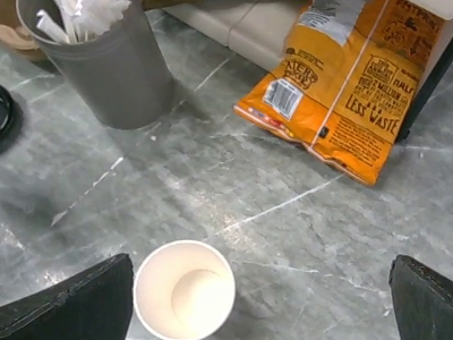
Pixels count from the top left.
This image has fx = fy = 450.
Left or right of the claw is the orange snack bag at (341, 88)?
Right

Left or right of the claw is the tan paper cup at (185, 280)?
Left

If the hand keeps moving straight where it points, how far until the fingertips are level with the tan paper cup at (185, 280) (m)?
0.166 m

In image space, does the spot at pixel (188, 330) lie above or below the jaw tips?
Below

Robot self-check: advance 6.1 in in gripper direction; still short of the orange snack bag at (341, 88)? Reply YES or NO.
YES

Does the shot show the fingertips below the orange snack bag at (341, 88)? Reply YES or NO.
YES

